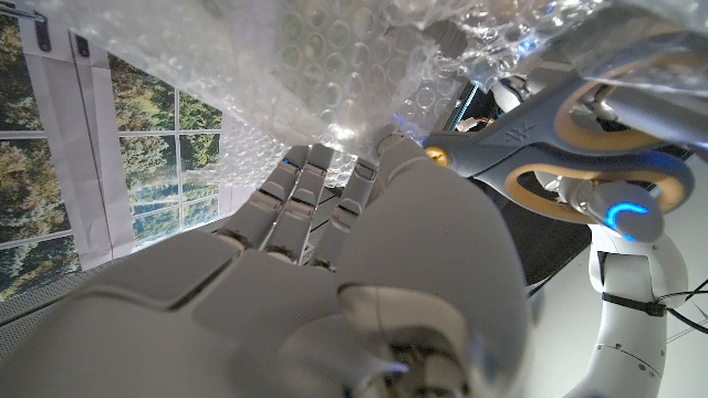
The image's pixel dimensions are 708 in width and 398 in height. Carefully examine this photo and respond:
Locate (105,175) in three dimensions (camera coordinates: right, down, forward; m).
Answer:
(-0.559, -0.066, 0.543)

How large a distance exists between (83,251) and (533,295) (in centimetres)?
237.5

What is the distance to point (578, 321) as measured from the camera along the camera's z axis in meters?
1.36

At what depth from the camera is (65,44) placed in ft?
1.40

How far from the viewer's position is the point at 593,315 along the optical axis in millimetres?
1284

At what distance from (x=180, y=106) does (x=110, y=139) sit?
0.516 feet

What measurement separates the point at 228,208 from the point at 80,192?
1.210 ft

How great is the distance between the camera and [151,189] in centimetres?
63.0

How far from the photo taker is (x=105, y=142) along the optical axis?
52.2 centimetres

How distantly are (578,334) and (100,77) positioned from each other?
2057 mm

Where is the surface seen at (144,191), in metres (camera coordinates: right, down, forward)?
(-0.540, -0.036, 0.620)

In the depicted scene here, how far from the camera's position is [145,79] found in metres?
0.53

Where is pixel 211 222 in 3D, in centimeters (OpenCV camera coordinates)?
(-49.5, 4.8, 82.8)

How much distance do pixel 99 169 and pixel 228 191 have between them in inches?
12.95

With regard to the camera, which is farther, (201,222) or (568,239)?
(568,239)

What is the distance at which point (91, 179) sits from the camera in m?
0.53

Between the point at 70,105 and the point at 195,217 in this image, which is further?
the point at 195,217

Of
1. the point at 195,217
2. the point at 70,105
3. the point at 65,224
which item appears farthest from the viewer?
the point at 195,217

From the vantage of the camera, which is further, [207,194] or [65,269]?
[207,194]

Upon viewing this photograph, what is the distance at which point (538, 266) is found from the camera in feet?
5.92

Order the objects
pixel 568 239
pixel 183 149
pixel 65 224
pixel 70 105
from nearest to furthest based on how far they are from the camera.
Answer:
pixel 70 105
pixel 65 224
pixel 183 149
pixel 568 239

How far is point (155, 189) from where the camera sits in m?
0.64

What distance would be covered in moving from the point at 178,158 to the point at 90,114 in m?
0.18
